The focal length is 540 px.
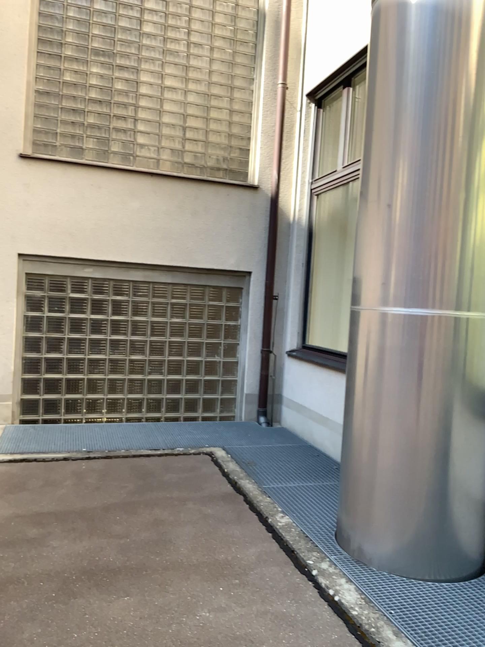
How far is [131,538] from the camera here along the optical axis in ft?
9.96

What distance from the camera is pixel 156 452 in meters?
4.60

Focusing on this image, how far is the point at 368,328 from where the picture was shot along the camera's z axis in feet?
9.23

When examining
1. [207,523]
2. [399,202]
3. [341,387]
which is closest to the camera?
[399,202]

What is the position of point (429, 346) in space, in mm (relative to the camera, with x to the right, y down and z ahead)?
(910, 121, 2656)

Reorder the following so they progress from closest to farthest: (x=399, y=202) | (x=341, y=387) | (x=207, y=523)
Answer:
(x=399, y=202)
(x=207, y=523)
(x=341, y=387)

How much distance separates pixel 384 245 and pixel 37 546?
2.42 metres

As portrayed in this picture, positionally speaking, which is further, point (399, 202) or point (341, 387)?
point (341, 387)

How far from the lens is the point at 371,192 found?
9.35ft

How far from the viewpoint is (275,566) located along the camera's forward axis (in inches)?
109

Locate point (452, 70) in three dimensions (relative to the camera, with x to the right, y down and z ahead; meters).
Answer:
(1.00, -1.20, 2.59)

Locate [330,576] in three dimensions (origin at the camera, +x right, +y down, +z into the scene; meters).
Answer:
(0.43, 1.24, 2.65)

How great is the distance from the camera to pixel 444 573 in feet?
8.79

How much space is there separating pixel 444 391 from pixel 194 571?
5.00 feet

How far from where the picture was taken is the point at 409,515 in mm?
2699

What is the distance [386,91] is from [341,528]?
2358 mm

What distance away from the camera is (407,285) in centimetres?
270

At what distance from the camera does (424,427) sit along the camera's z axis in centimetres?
267

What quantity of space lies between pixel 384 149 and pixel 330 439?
2.92 meters

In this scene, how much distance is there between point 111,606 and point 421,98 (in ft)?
9.10

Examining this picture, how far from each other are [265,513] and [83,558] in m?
1.15
